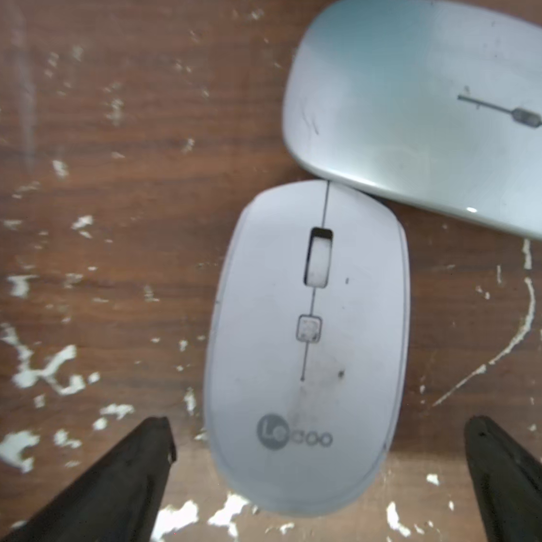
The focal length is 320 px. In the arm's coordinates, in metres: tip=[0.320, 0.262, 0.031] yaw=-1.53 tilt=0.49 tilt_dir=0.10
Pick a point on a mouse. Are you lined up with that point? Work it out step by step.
Mouse: at (306, 367)
Where the gripper would land: (313, 440)
Error right in the image ≈ -0.001 m
Error up in the image ≈ 0.022 m
Image right, in the arm's axes = (cos(yaw), sin(yaw)) = (cos(-1.53), sin(-1.53)) = (0.041, -0.999)
Image up, in the arm's axes = (-sin(yaw), cos(yaw)) = (0.999, 0.041)
Move = error right · image right + error up · image up = -0.001 · (0.041, -0.999) + 0.022 · (0.999, 0.041) = (0.022, 0.002) m
New position = tip + move = (0.320, 0.262) + (0.022, 0.002) = (0.342, 0.264) m
Length of the move = √(0.022² + 0.002²) = 0.022 m
Lined up (within 0.02 m)? 0.022 ≥ 0.02, so no
